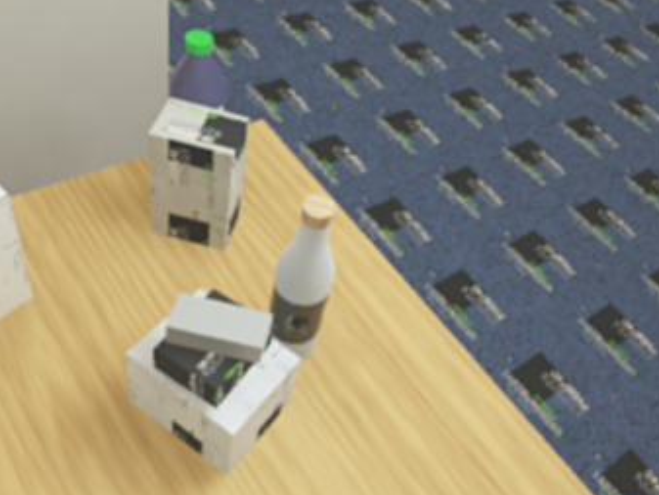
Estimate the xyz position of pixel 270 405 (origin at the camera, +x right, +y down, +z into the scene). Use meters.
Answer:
(-0.057, 0.155, 0.719)

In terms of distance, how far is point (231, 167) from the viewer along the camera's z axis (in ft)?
2.60

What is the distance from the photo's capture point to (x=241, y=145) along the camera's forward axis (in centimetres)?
81.6

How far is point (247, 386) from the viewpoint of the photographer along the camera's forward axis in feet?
2.26

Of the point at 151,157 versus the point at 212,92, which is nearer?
the point at 151,157

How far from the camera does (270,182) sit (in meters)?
0.99

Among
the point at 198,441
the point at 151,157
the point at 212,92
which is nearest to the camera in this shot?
the point at 198,441

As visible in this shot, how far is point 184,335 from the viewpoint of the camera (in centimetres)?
65.3

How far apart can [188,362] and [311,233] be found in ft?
0.52

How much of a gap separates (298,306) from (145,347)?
15.0cm

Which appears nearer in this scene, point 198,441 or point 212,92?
point 198,441

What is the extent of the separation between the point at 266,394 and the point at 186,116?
12.80 inches

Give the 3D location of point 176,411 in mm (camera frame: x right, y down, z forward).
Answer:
(-144, 156, 705)

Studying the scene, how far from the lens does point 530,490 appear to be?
2.502 feet

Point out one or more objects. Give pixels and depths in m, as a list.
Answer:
- block (218, 327): 0.653 m
- box (196, 173): 0.811 m
- bottle (304, 280): 0.707 m

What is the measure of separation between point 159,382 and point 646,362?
1434mm

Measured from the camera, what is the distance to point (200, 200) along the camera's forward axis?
0.84 m

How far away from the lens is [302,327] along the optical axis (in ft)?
2.50
